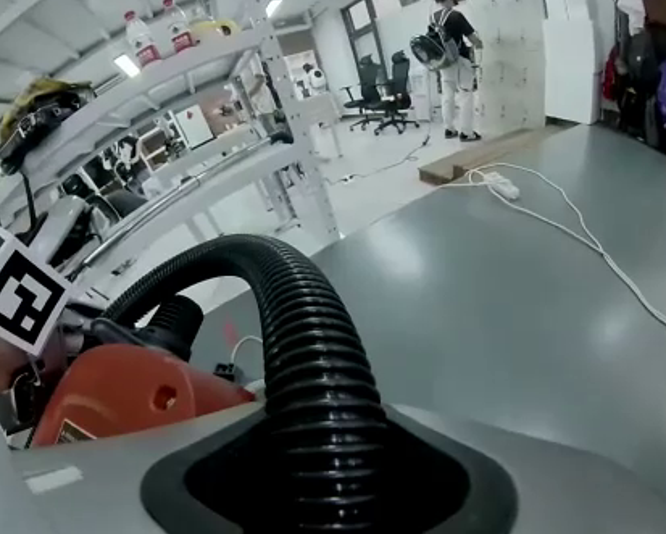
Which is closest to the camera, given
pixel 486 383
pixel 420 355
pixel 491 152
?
pixel 486 383

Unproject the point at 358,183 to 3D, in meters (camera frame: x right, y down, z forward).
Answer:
(0.234, -0.762, 2.147)

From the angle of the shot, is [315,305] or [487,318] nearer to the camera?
[315,305]

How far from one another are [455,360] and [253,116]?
1323mm

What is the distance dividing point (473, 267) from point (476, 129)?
114.51 inches

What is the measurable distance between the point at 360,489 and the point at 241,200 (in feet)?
9.59

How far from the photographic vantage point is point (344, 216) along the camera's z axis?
1718mm

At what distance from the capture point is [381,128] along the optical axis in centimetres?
356.6

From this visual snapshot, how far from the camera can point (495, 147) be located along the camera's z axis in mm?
1669

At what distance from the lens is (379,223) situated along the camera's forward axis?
94.9cm

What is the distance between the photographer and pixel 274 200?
4.678ft

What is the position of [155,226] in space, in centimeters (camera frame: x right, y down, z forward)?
(-54.2, -13.1, 64.4)

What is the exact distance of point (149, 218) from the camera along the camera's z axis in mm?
651

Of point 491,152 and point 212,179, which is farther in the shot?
point 491,152

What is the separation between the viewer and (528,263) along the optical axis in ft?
1.96

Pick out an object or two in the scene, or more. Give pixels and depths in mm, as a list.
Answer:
- hose [313, 346]: 92 mm

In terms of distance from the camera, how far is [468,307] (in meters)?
0.56

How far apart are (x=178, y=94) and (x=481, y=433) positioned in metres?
1.40
